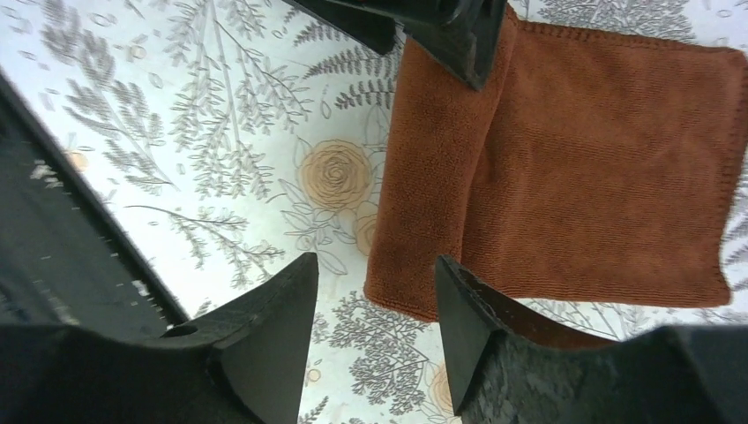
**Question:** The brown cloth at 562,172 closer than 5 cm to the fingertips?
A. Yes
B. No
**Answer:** B

